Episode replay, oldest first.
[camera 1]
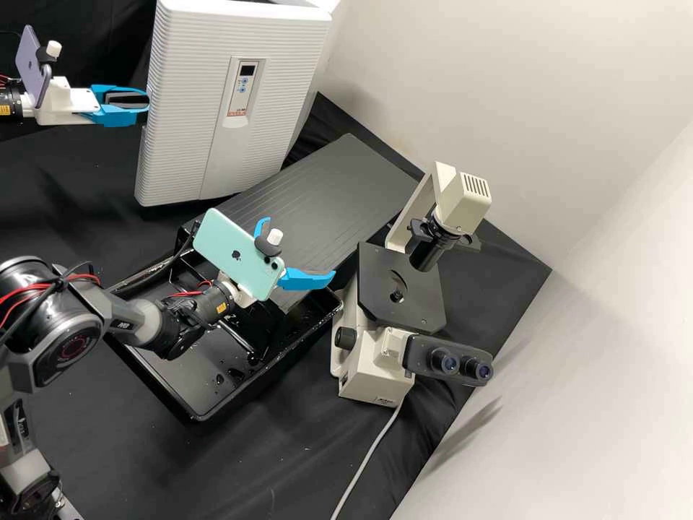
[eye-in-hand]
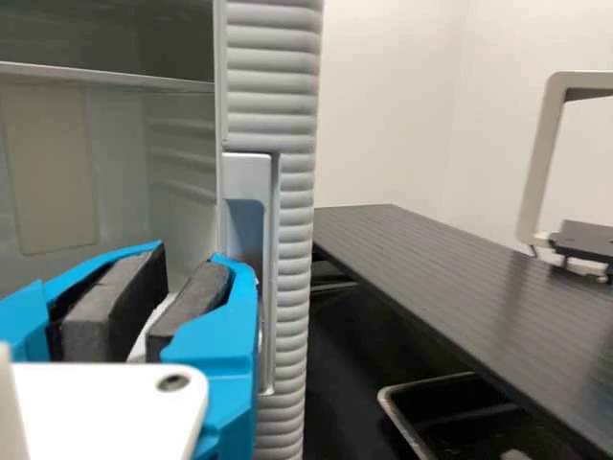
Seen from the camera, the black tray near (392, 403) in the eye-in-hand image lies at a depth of 41.9 centimeters.
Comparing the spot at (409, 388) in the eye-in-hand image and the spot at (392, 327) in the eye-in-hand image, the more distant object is the spot at (392, 327) in the eye-in-hand image.
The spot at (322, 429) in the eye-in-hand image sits 39.1 centimeters from the camera.
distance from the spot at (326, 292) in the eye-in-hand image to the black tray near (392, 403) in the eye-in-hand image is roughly 24.8 centimeters
